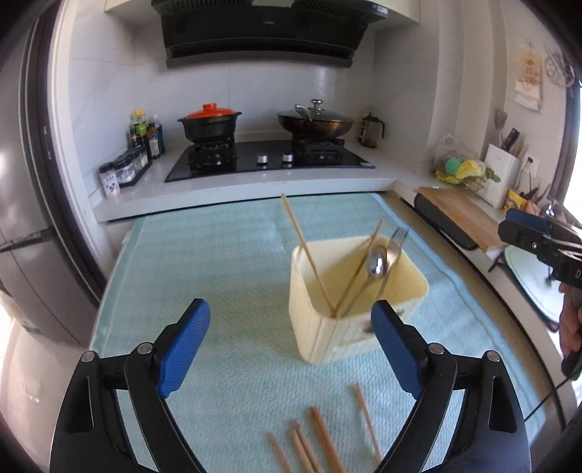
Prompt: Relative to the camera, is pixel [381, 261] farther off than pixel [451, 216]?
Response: No

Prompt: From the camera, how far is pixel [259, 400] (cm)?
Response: 24.0 centimetres

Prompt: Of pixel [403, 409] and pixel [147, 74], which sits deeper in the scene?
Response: Pixel [147, 74]

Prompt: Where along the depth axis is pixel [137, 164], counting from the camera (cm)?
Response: 66.8 centimetres

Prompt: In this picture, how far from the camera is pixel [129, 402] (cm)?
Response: 19.7 centimetres

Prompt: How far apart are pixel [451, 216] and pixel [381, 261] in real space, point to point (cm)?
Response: 38.1 centimetres

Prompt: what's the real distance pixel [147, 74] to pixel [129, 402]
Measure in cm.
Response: 122.9 centimetres

